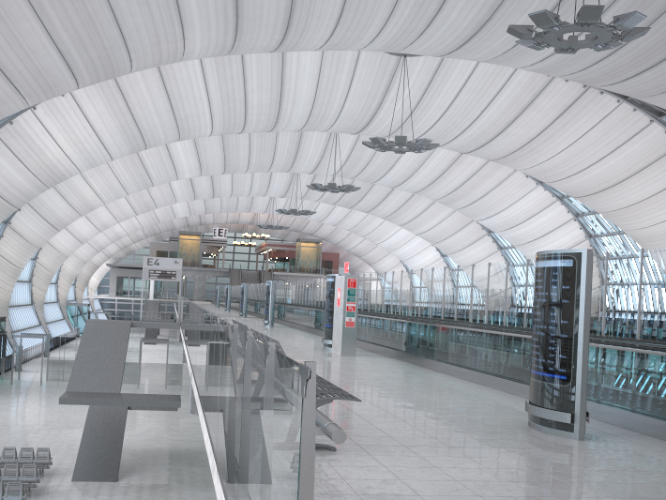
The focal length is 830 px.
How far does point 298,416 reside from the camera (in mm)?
2483

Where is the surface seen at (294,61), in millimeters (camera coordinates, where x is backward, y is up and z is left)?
(-44139, 9891, 2059)

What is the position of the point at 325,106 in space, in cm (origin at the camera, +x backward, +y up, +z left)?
(-4827, 824, 47)

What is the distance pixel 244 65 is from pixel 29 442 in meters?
22.0

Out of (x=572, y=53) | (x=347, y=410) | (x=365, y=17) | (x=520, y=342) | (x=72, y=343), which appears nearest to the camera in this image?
(x=347, y=410)

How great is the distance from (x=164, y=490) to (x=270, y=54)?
25.1 meters

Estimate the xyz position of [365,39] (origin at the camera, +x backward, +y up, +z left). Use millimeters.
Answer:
(-34062, 8477, -1297)

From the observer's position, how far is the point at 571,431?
8195mm

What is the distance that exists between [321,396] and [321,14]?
26.0m

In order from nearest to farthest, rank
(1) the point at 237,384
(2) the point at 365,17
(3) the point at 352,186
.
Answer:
(1) the point at 237,384 → (2) the point at 365,17 → (3) the point at 352,186

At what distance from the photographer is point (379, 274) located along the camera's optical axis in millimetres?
27087

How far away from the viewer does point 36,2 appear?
2615 centimetres

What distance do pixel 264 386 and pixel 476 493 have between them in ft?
8.95

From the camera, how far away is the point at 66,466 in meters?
28.2

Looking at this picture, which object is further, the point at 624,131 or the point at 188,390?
the point at 188,390

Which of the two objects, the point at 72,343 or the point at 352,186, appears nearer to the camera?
the point at 72,343

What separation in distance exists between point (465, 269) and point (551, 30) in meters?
8.91

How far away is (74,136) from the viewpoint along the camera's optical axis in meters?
44.8

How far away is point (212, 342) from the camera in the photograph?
7625mm

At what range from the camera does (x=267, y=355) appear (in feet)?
11.0

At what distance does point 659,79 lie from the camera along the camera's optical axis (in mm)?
35378

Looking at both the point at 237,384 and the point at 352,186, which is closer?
the point at 237,384

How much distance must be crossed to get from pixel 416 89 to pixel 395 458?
41862 mm
